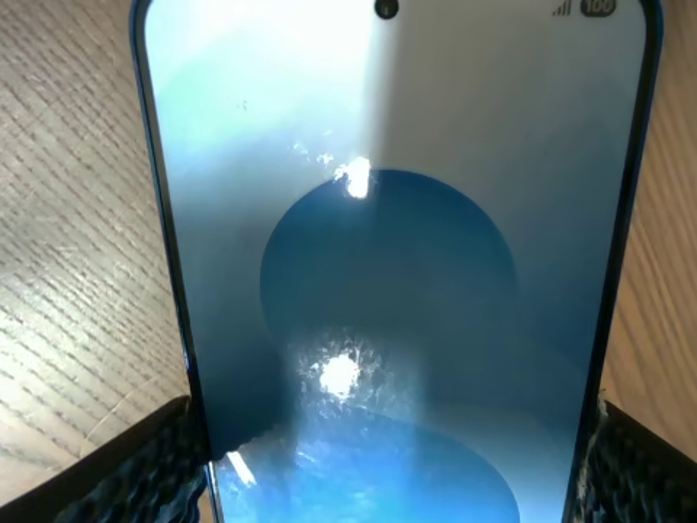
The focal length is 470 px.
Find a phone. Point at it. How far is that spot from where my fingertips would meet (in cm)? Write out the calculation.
Where the fingertips would meet: at (391, 429), depth ≈ 9.5 cm
Phone: at (397, 138), depth ≈ 7.1 cm
Ahead = object depth − fingertip depth = 7.1 − 9.5 = -2.4 cm
Right of the fingertips ≈ 0.1 cm
Down from the fingertips ≈ -5.2 cm
Distance = √(ahead² + right² + down²) = √((-2.4)² + 0.1² + (-5.2)²) = 5.7 cm
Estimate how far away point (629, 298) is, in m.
0.256
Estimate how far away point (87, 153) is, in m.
0.159
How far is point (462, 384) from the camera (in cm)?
8.5
